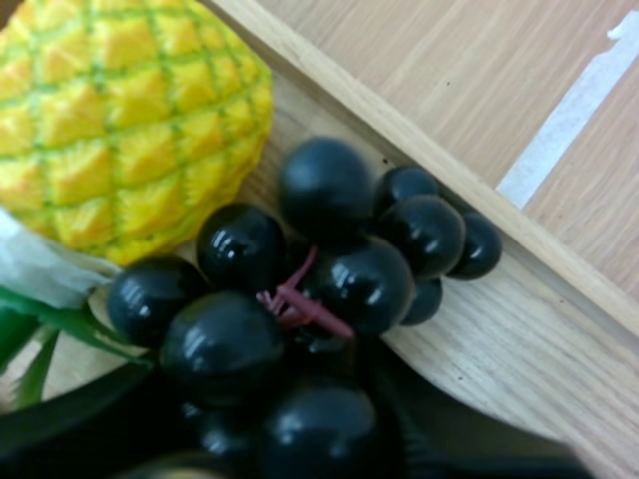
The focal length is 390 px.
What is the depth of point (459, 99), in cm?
13.6
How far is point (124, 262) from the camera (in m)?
0.092
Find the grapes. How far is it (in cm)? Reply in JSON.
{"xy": [359, 280], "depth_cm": 7.8}
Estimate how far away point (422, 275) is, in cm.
9.6
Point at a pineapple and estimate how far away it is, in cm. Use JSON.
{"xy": [130, 120], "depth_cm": 7.7}
